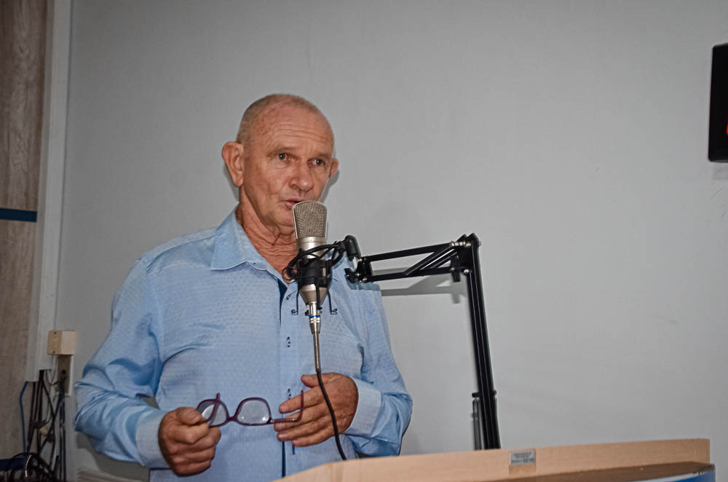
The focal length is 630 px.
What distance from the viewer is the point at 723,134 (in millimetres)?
1338

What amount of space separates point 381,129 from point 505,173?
1.40ft

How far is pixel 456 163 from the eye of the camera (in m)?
1.73

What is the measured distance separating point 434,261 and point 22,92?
2.29 m

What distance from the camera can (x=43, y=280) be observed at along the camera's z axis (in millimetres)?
2734

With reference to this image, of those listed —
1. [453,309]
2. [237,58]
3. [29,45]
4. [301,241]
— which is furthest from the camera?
[29,45]

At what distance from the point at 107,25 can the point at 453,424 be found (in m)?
2.25

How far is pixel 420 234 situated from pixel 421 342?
30cm

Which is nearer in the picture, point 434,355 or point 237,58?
point 434,355

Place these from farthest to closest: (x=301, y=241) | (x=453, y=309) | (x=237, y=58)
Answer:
(x=237, y=58), (x=453, y=309), (x=301, y=241)

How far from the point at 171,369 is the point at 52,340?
56.6 inches

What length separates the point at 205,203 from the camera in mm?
2299

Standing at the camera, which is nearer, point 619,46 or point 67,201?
point 619,46

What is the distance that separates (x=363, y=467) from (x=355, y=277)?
555 millimetres

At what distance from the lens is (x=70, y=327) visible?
2664 millimetres

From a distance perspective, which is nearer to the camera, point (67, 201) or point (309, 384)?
point (309, 384)

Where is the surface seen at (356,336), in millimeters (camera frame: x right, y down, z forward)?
(-20, 248, 1628)

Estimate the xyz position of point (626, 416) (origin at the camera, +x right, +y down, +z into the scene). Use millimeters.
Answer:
(591, 394, 1417)

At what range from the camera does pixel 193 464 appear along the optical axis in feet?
4.41

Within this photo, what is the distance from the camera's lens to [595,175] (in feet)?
4.94

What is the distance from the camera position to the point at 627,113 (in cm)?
147

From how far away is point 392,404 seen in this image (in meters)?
1.59

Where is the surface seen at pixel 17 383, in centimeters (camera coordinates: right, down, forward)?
(-143, 59, 259)
